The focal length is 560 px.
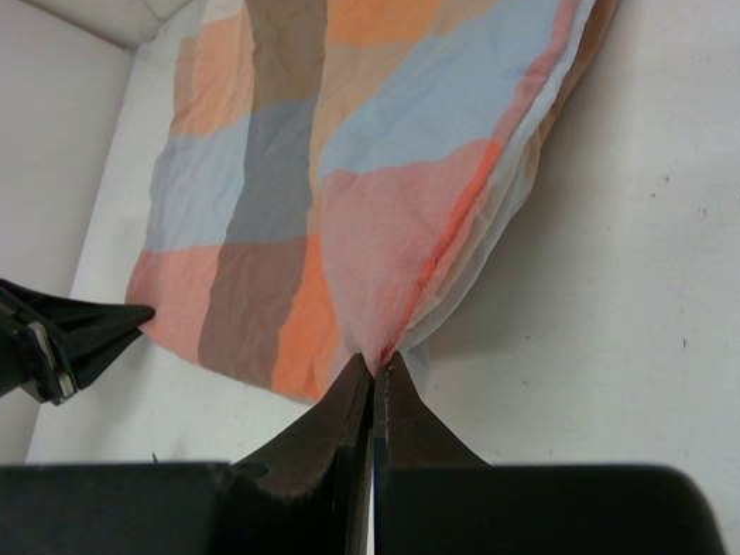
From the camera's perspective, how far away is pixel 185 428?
397 millimetres

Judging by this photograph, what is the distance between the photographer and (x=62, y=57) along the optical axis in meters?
0.743

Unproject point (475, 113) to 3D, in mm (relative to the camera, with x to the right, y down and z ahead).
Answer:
(38, -59, 202)

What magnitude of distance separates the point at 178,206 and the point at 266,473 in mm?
448

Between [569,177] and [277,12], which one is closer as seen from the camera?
[569,177]

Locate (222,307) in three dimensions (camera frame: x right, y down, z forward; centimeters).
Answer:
(-10.0, 2.0, 38.5)

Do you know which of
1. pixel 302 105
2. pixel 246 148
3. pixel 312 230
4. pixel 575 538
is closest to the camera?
pixel 575 538

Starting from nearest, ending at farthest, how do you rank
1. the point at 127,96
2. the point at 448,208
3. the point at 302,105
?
the point at 448,208 < the point at 302,105 < the point at 127,96

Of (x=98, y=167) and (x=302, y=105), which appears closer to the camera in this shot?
(x=302, y=105)

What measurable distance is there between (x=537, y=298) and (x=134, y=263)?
0.469 meters

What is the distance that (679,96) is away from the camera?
0.191 metres

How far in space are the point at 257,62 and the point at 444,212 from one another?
30.7 centimetres

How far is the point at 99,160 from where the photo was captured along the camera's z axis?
0.769 metres

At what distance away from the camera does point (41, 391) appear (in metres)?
0.439

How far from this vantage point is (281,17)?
1.349 ft

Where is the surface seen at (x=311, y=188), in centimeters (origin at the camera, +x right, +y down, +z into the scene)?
(-3.4, -5.3, 33.5)

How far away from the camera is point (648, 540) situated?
0.029m

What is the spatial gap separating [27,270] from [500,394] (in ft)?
2.289

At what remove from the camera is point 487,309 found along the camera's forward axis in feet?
0.738

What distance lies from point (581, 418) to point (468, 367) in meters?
0.052

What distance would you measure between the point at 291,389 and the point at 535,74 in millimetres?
200

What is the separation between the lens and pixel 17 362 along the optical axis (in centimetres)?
42.5
